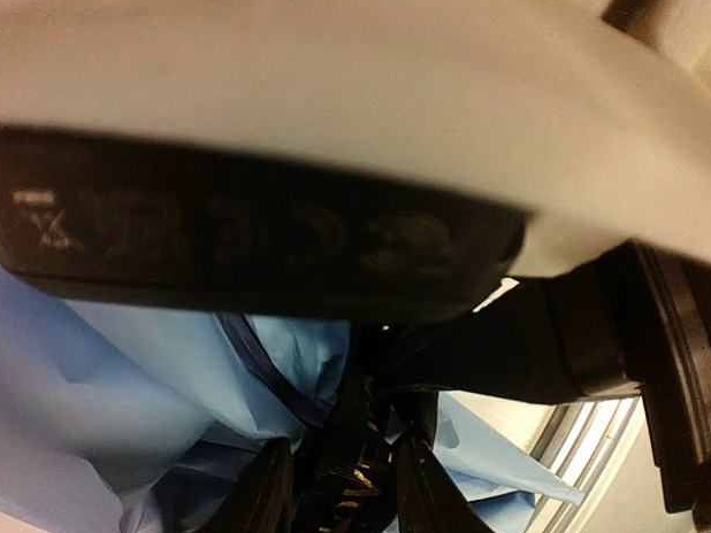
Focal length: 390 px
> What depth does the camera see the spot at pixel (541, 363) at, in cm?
6.4 cm
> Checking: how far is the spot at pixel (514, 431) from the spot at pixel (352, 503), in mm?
143 mm
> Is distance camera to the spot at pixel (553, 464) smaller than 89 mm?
No
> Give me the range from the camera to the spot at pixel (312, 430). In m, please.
0.107 m
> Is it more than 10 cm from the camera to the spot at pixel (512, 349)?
No
